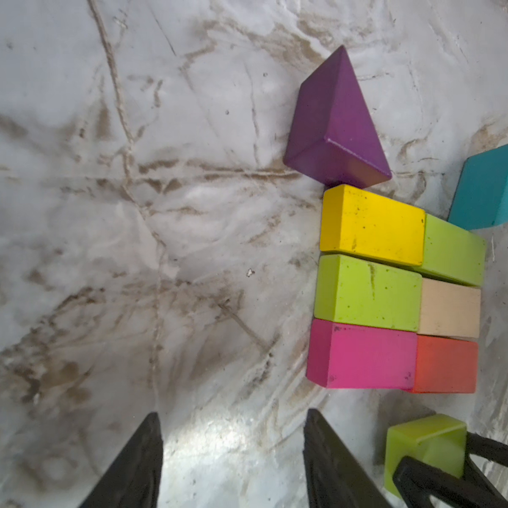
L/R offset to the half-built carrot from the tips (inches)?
2.8 in right.
